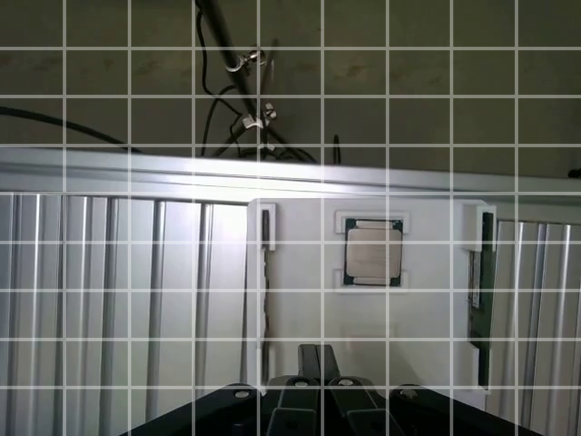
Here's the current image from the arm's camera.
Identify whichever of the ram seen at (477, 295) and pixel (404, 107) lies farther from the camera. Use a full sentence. As for the ram seen at (477, 295) and pixel (404, 107), the farther away is pixel (404, 107).
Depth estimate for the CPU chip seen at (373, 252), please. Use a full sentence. The range from the camera to the CPU chip seen at (373, 252) is 277 mm.
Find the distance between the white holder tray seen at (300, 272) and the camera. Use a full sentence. The white holder tray seen at (300, 272) sits 291 mm from the camera.
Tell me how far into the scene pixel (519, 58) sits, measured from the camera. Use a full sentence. Pixel (519, 58) has a depth from the camera of 1180 mm.
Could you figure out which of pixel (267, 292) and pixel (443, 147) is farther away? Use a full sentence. Of pixel (267, 292) and pixel (443, 147), the one farther from the camera is pixel (443, 147).
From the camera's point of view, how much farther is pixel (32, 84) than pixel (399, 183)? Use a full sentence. From the viewpoint, pixel (32, 84) is farther than pixel (399, 183) by approximately 868 mm.
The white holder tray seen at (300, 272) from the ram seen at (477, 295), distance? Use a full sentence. The segment joining the white holder tray seen at (300, 272) and the ram seen at (477, 295) has a length of 139 mm.
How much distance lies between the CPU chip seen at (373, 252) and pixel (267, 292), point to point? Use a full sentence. Pixel (267, 292) lies at a distance from the CPU chip seen at (373, 252) of about 87 mm.
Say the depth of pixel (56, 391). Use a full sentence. Seen from the camera, pixel (56, 391) lies at a depth of 300 mm.
